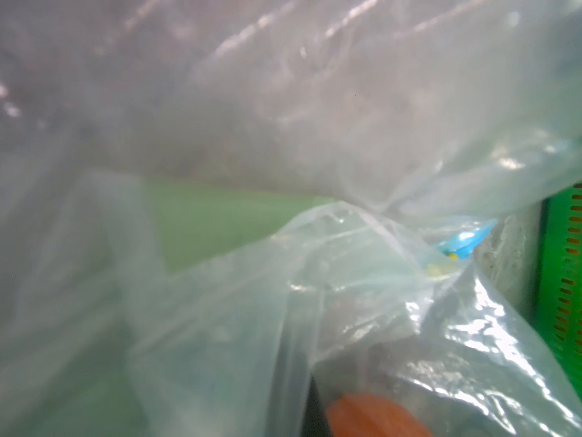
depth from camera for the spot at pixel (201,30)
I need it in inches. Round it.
3 inches
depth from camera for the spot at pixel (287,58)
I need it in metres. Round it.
0.08 metres
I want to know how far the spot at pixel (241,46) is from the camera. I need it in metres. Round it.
0.07 metres
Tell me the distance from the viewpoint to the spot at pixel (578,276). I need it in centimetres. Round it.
17 centimetres
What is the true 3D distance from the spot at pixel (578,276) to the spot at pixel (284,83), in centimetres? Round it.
24 centimetres
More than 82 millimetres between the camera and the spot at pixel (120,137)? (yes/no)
no
